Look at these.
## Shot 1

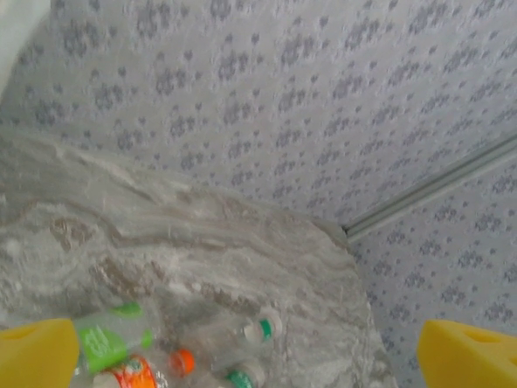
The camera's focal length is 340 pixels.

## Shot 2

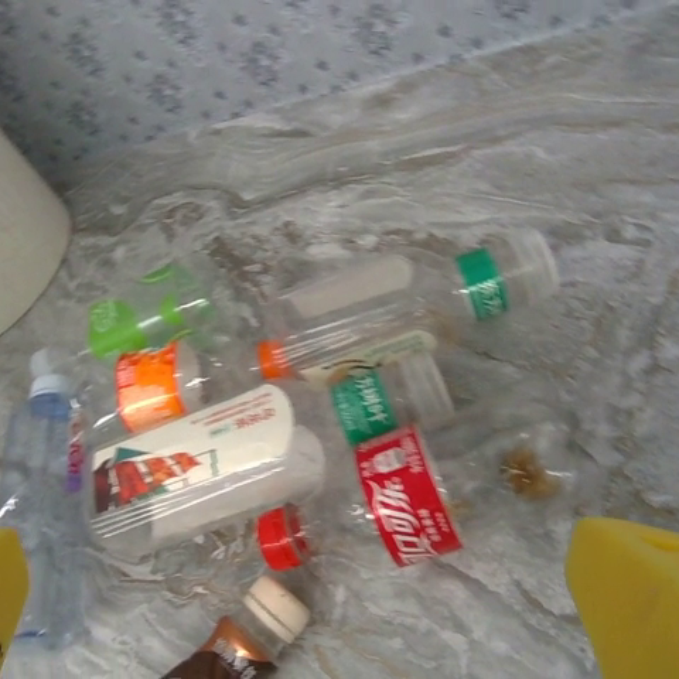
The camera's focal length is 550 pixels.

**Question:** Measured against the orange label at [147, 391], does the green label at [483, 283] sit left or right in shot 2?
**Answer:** right

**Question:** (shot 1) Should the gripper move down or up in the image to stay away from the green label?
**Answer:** up

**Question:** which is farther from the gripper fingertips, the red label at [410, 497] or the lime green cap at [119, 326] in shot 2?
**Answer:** the lime green cap

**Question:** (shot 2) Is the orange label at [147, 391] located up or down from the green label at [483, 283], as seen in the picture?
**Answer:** down

